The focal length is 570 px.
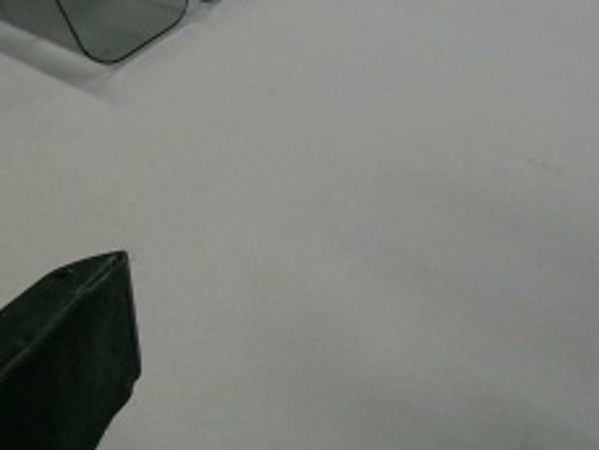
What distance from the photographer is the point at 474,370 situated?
0.134 metres

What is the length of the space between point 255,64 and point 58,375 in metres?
0.190

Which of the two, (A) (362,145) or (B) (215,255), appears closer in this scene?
(B) (215,255)

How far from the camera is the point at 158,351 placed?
6.09 inches

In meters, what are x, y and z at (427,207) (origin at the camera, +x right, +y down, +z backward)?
(0.039, -0.005, -0.171)

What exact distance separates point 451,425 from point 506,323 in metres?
0.031

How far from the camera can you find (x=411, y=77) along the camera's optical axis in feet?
0.712

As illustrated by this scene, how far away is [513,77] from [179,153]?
126mm

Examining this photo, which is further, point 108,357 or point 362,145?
point 362,145

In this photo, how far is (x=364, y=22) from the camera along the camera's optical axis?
0.815ft

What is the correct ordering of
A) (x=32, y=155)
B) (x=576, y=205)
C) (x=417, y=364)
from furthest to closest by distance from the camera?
(x=32, y=155) > (x=576, y=205) > (x=417, y=364)

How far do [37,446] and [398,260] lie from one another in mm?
111

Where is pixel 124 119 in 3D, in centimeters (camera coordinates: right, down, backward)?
(-6.8, -4.2, -23.0)

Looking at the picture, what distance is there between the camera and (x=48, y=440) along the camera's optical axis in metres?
0.069

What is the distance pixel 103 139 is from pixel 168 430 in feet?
0.409

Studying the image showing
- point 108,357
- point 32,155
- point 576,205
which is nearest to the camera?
point 108,357

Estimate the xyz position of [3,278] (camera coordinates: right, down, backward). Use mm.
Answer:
(-91, 17, -182)

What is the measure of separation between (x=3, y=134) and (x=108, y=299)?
0.183 m

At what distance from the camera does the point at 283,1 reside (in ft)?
0.897

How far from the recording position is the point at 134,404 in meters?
0.145

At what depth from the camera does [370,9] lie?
25.6 centimetres

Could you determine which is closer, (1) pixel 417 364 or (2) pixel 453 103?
(1) pixel 417 364

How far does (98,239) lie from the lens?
18.7cm
